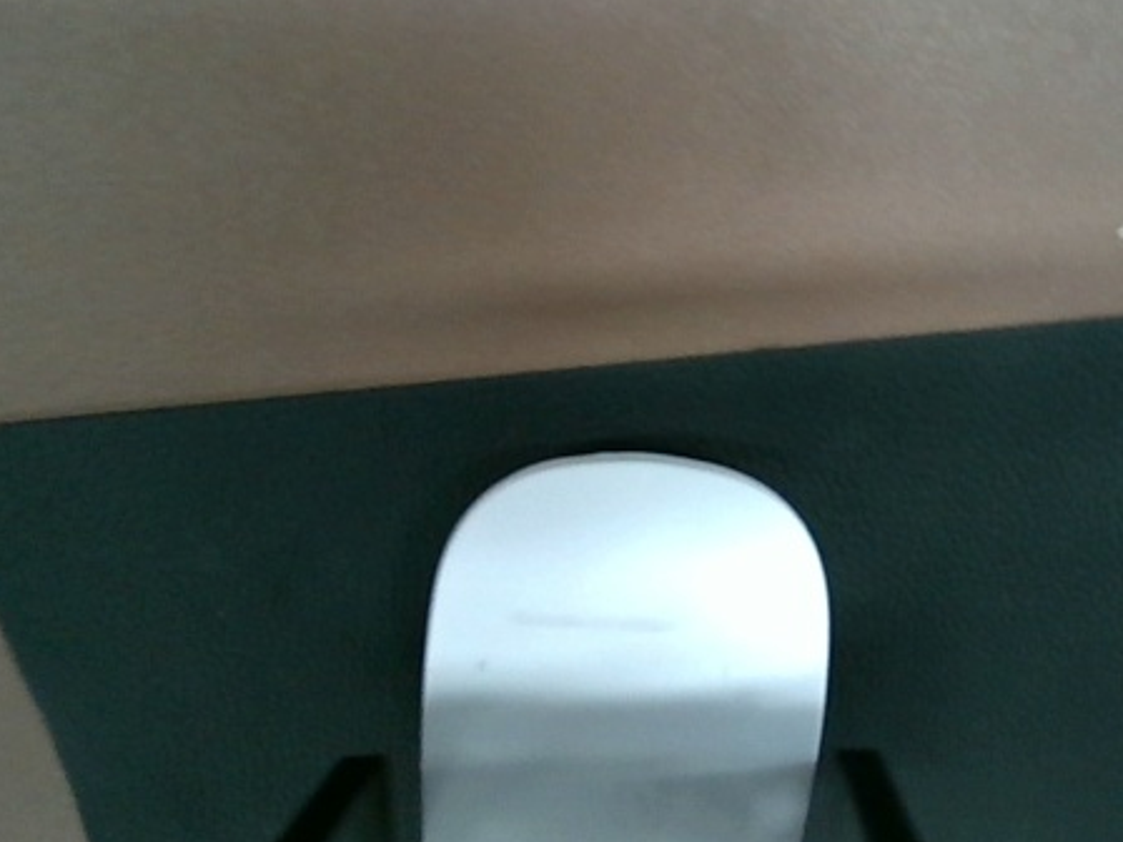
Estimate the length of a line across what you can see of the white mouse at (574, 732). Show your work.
Actual size ≈ 6.0 cm
Endpoints: (422, 732), (820, 732)
Size in the image = 820 − 422 = 398 px
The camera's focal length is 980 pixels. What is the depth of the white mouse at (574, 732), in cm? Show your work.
Depth = focal length × actual size / size in the image = 980 × 6.0 / 398 = 14.8 cm
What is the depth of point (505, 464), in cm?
14.7
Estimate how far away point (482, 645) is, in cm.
13.9
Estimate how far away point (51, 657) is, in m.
0.153
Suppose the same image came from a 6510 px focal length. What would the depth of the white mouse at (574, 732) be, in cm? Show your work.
Depth = focal length × actual size / size in the image = 6510 × 6.0 / 398 = 98.1 cm
